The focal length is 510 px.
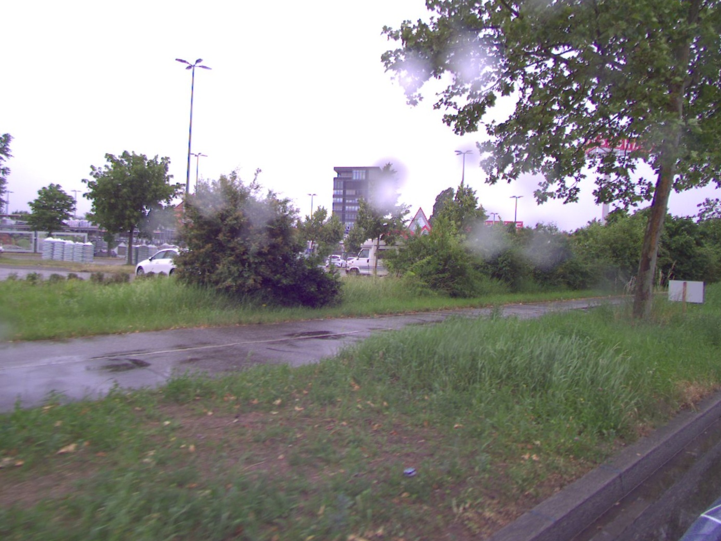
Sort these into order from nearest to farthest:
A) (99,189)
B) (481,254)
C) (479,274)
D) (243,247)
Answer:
(243,247) < (479,274) < (481,254) < (99,189)

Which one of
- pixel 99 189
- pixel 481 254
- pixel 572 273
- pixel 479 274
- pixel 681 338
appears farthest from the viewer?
pixel 99 189

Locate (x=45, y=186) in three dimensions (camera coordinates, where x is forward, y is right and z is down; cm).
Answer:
(5140, -3352, -863)

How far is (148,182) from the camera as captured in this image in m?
30.9

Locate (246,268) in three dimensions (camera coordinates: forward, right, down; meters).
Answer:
(12.39, -2.80, -0.04)

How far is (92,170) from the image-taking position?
29991 millimetres

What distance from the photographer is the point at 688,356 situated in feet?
22.7

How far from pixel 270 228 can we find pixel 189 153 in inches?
803

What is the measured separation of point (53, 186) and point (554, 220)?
50.1 meters

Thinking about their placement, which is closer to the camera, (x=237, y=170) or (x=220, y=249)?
(x=220, y=249)

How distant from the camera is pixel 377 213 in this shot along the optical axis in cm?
2750

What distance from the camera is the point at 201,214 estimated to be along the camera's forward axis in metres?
12.5

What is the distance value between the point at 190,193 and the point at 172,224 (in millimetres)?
1004

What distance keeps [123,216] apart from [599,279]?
27.7 m

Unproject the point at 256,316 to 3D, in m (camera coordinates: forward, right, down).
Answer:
(11.25, -2.32, 0.98)

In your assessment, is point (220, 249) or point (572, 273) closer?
point (220, 249)

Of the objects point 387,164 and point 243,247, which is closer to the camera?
point 243,247

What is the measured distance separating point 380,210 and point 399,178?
7.04 feet

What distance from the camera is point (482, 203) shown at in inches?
1324

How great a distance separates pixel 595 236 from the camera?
27787mm

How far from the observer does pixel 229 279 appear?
1189 centimetres

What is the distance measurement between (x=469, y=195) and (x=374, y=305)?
20.8 meters

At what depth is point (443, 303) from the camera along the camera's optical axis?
16.2 meters
